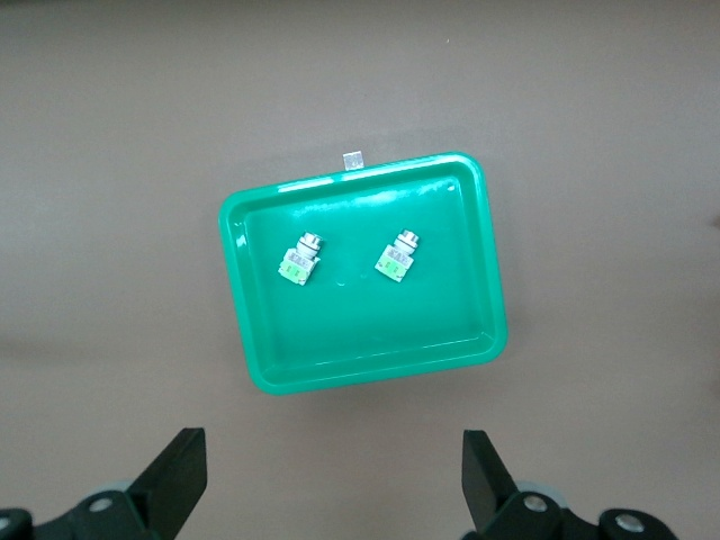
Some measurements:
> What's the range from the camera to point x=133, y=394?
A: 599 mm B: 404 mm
A
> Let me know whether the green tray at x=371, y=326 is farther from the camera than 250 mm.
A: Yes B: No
A
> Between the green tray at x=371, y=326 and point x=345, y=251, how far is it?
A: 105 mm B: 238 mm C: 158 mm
A
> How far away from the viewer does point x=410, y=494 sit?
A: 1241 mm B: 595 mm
B
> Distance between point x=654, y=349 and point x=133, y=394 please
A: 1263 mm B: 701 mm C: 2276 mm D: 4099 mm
B
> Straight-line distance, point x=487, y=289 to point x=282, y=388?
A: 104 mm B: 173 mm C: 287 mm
C
